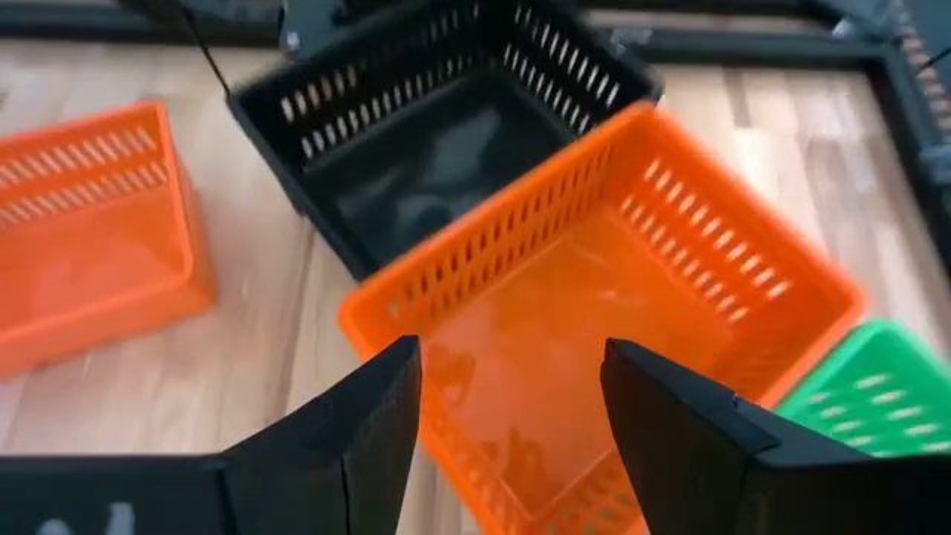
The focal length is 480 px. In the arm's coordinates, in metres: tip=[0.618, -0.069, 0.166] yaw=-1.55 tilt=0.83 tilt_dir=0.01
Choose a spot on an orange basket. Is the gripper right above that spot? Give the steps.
Orange basket: pixel (104, 259)
Where the gripper would land: (487, 445)
Offset right in the image ≈ -0.230 m
Offset up in the image ≈ 0.103 m
Image right, in the arm's axes = (cos(yaw), sin(yaw)) = (cos(-1.55), sin(-1.55)) = (0.021, -1.000)
Image up, in the arm's axes = (-sin(yaw), cos(yaw)) = (1.000, 0.021)
Move = offset right × image right + offset up × image up = -0.230 × (0.021, -1.000) + 0.103 × (1.000, 0.021) = (0.098, 0.232) m
Target = tip + move = (0.618, -0.069) + (0.098, 0.232) = (0.716, 0.163) m
Distance to move = √(0.098² + 0.232²) = 0.252 m
Lined up (within 0.02 m)? 0.252 ≥ 0.02, so no
